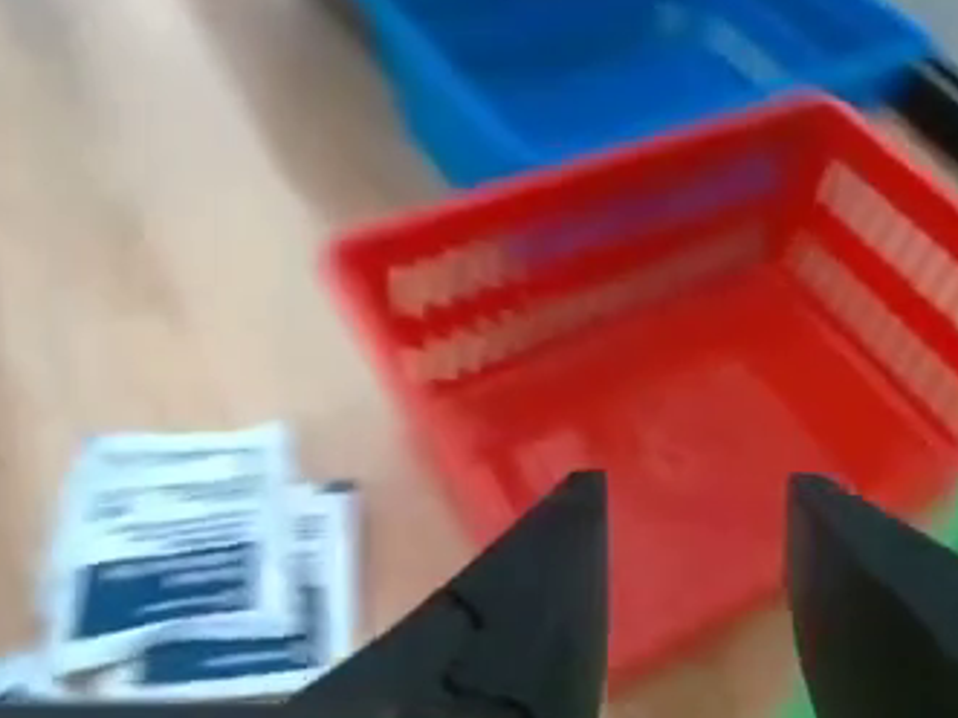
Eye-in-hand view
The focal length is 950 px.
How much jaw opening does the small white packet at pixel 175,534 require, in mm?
50 millimetres
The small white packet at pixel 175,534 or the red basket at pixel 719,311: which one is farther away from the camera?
The red basket
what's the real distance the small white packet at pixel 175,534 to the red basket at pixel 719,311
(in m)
0.157 metres
